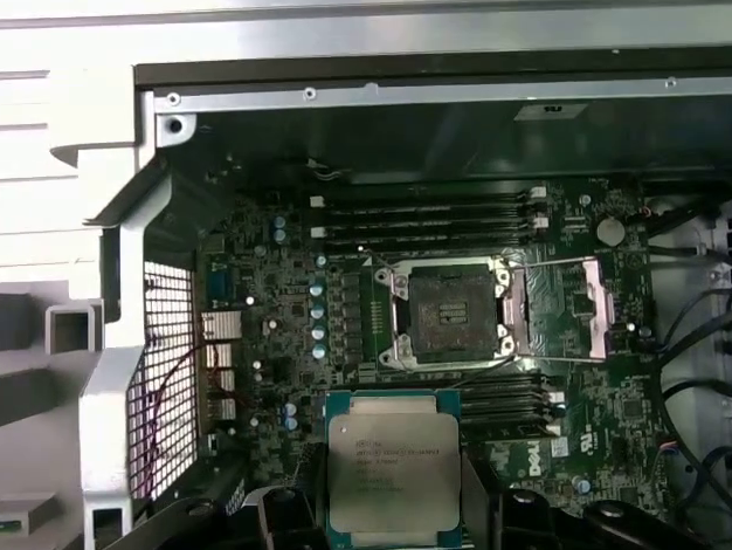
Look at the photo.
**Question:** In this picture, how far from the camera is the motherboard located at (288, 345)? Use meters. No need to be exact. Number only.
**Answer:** 0.31

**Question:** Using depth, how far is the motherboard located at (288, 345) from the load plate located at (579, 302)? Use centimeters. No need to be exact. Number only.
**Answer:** 20

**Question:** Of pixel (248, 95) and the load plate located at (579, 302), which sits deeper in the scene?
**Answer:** load plate located at (579, 302)

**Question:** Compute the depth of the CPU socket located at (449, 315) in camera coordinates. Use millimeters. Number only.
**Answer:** 315

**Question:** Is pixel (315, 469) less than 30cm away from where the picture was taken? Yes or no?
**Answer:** Yes

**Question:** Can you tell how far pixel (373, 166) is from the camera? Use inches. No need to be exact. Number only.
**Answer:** 11

